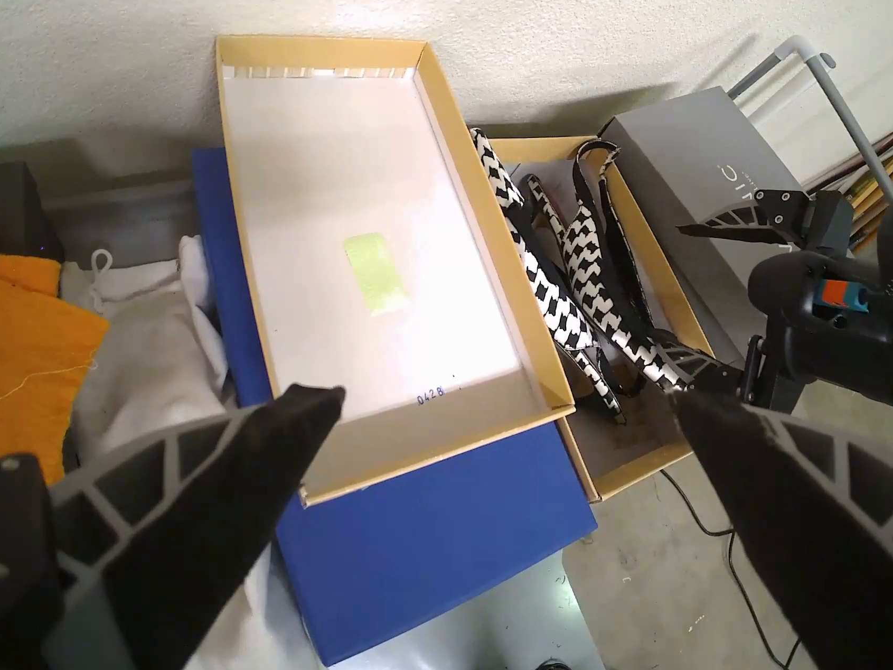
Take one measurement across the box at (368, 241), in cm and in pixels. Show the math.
Real span ≈ 15.6 cm
Opposite edges: (247, 275), (497, 205)
Span in pixels = sqrt((497 - 247)^2 + (275 - 205)^2) = 260 px
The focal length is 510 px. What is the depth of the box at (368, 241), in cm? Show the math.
Depth = focal length * real span / span in pixels = 510 * 15.6 / 260 = 30.6 cm
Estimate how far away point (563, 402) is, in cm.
29.0
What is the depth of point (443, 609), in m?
0.244
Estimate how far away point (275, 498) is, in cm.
8.6
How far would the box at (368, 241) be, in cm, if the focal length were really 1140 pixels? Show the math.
Depth = focal length * real span / span in pixels = 1140 * 15.6 / 260 = 68.4 cm
